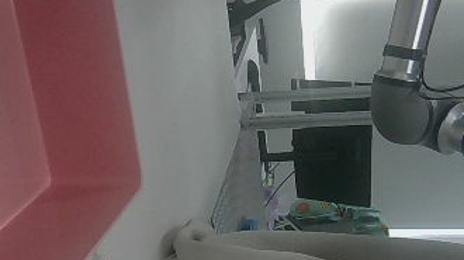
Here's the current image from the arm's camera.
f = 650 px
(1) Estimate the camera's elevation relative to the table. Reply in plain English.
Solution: It's 12.6 inches up.
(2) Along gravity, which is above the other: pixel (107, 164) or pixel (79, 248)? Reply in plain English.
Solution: It's pixel (79, 248).
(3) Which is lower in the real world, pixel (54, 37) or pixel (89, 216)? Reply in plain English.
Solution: It's pixel (54, 37).
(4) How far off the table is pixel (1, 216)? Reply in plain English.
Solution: Its height is 0.0 inches.
